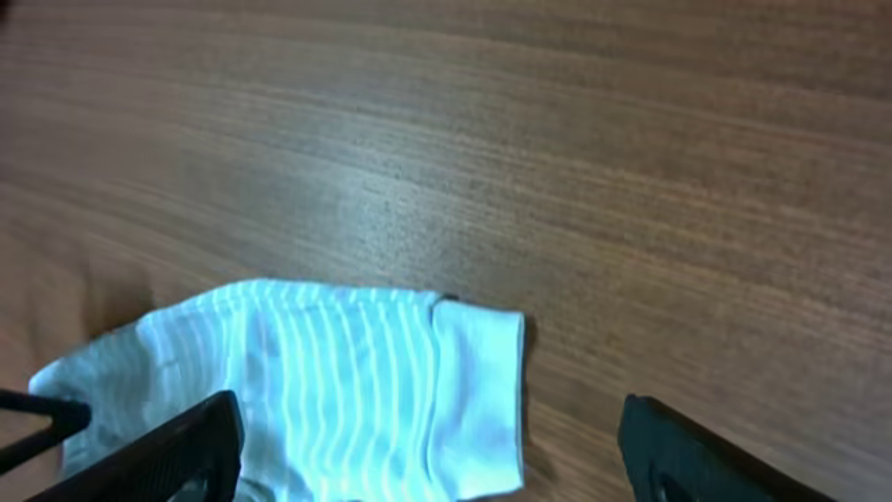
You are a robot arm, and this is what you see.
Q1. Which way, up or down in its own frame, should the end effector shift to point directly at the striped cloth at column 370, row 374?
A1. down

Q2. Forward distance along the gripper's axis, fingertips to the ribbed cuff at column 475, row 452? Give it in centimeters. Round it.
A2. 5 centimetres

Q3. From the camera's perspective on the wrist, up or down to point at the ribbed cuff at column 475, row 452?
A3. down

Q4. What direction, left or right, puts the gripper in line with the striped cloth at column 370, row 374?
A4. left

